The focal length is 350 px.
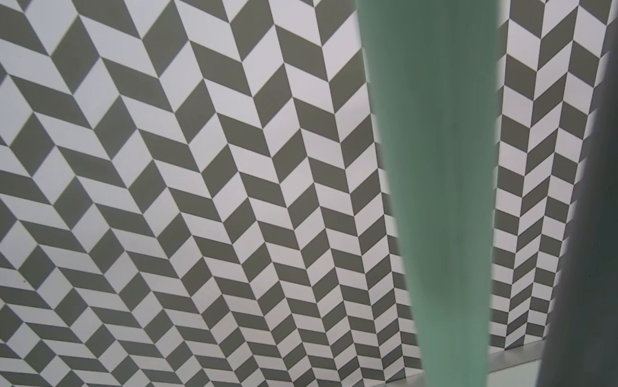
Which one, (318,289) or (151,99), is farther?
(318,289)

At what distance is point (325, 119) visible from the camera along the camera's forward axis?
10.00 inches

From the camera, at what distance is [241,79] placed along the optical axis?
0.776ft

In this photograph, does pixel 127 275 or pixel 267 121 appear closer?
pixel 267 121

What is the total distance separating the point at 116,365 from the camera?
352mm

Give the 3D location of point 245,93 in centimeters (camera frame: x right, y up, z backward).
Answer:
(-4.0, 6.1, -24.1)

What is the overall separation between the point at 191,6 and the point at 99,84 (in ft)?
0.249

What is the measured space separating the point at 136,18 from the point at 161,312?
0.227 m

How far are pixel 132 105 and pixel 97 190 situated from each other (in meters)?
0.071

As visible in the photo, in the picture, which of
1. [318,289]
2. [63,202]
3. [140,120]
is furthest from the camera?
[318,289]

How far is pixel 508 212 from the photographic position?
30.6 cm

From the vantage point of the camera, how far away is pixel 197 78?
235mm

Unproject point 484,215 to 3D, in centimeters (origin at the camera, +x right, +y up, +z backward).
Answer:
(4.5, -0.5, -8.4)

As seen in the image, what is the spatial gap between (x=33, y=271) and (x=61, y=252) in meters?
0.029

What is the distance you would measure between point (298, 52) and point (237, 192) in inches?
4.19

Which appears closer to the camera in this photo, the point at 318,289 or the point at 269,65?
the point at 269,65

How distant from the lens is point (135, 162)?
261 mm

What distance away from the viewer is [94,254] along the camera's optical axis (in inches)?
11.72

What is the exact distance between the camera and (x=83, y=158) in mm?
260

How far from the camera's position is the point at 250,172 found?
0.267 metres

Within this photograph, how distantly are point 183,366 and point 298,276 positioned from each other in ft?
0.507

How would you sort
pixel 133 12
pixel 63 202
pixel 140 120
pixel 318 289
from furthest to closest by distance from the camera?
pixel 318 289, pixel 63 202, pixel 140 120, pixel 133 12

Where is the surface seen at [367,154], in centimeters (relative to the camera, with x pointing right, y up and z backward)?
(4.8, 2.8, -27.1)
